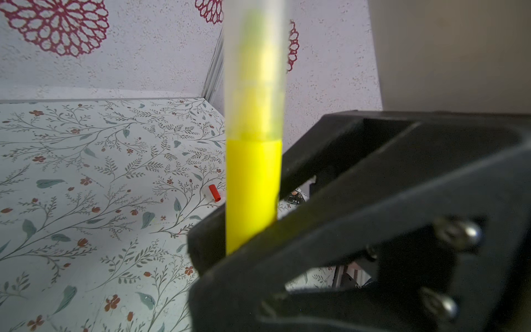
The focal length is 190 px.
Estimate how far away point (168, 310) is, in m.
0.266
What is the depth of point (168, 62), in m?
0.614
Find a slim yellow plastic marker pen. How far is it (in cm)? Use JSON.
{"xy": [259, 37], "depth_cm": 3.8}
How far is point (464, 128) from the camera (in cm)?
4.4
